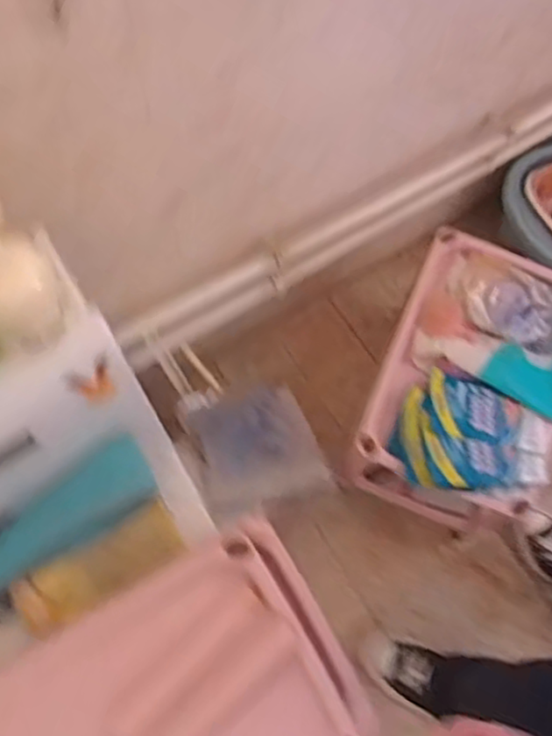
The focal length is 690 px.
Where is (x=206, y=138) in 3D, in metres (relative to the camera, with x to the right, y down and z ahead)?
(-0.089, -0.294, 0.859)

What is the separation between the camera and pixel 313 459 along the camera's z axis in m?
1.21

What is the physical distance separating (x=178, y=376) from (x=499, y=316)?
577 mm

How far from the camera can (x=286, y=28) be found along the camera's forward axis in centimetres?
76.5

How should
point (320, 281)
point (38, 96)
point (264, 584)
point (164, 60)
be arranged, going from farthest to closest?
point (320, 281) → point (264, 584) → point (164, 60) → point (38, 96)

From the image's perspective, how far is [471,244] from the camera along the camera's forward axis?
1212 mm

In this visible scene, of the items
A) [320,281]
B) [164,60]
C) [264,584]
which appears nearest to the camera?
[164,60]

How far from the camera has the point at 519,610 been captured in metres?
1.31

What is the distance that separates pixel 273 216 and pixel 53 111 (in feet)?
1.47

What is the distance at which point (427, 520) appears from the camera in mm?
1338

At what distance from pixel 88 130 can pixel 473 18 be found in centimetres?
72.5

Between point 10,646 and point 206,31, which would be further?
point 10,646

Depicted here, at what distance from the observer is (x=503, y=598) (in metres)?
1.32

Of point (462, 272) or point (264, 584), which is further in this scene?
point (462, 272)

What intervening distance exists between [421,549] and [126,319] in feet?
2.32

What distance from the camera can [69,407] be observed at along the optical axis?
0.72 meters

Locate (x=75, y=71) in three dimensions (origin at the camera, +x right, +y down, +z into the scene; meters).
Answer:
(-0.196, -0.291, 0.648)

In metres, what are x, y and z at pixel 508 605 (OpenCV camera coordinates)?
(0.425, 0.432, 1.313)

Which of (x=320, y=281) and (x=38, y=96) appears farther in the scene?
(x=320, y=281)

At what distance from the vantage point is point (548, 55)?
4.076 ft

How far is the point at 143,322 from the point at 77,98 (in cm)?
47.6

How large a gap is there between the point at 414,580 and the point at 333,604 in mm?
158

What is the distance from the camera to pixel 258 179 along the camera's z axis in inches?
38.60
